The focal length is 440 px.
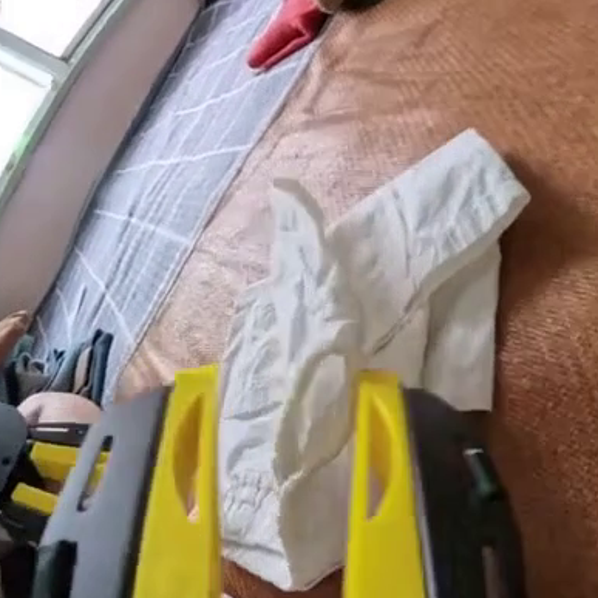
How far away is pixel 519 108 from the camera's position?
30.0cm

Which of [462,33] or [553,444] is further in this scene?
[462,33]

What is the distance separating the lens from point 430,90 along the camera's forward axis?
0.401 metres

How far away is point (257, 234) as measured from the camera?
0.523 metres

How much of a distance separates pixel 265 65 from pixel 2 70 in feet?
5.871

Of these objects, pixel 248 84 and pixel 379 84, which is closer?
pixel 379 84

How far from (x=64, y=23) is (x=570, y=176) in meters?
2.444

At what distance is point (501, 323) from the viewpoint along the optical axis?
0.230 meters

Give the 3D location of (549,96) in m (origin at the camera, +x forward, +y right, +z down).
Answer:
(0.284, 0.184, -0.159)

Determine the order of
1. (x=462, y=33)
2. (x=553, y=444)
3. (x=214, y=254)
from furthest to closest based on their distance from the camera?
1. (x=214, y=254)
2. (x=462, y=33)
3. (x=553, y=444)

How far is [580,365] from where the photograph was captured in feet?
0.611

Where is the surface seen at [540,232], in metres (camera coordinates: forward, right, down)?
(0.240, 0.143, -0.044)

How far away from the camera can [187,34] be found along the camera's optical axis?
1878 millimetres

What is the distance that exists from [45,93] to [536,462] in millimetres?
2404

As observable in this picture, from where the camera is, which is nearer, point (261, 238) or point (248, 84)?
point (261, 238)

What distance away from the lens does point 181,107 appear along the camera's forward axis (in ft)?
4.301

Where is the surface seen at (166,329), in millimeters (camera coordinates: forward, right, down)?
(598, -187, 40)

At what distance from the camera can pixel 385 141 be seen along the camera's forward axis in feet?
1.351

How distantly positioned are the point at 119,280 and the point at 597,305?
3.026 ft

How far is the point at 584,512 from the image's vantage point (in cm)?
15.1

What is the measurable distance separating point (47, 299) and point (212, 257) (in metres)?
1.572

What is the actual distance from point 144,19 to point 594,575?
235.5 cm

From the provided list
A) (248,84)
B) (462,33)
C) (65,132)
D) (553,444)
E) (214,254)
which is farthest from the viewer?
(65,132)
